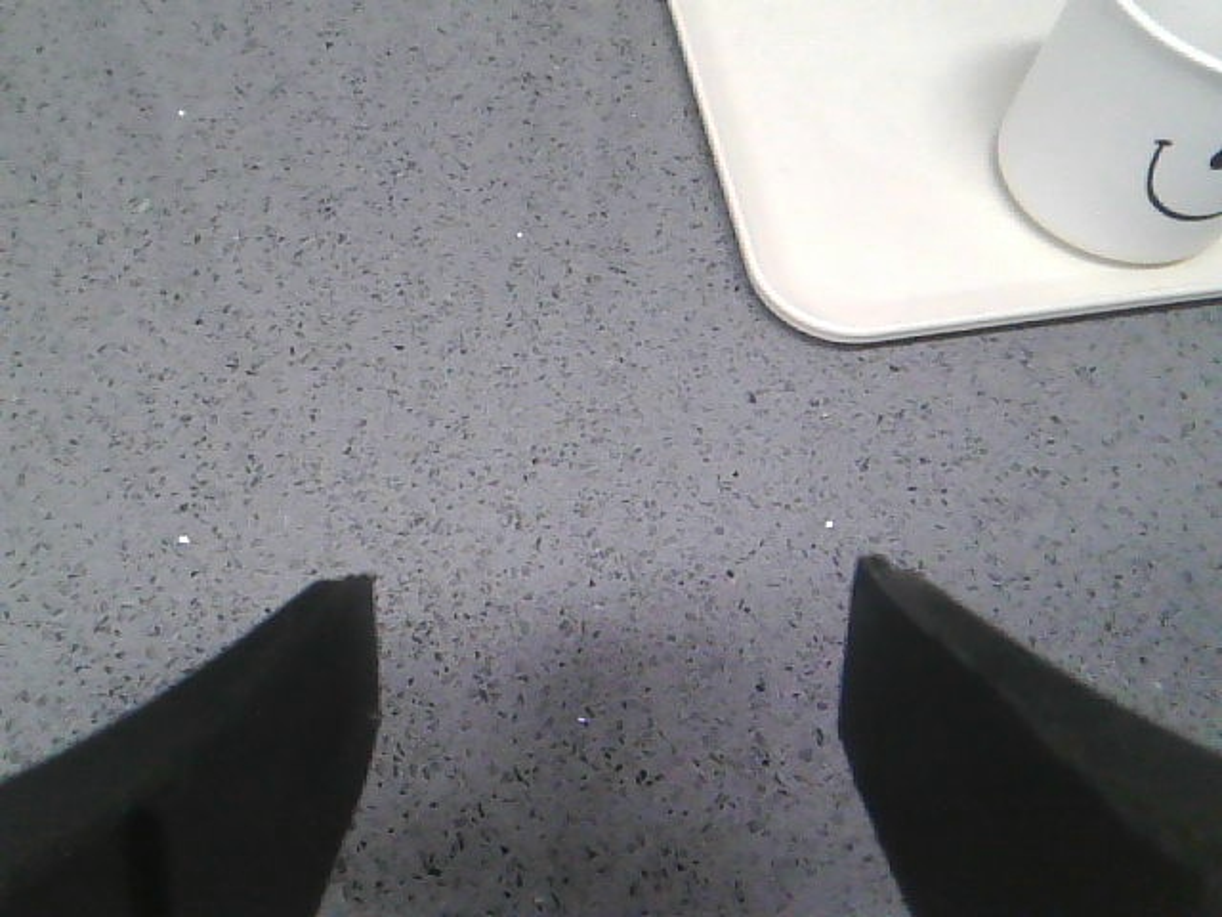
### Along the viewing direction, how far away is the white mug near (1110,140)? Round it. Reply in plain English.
The z-distance from the camera to the white mug near (1110,140) is 29 cm.

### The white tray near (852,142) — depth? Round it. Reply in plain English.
The white tray near (852,142) lies at roughly 35 cm from the camera.

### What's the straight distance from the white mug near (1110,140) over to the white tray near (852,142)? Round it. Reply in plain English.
The segment joining the white mug near (1110,140) and the white tray near (852,142) has a length of 9 cm.

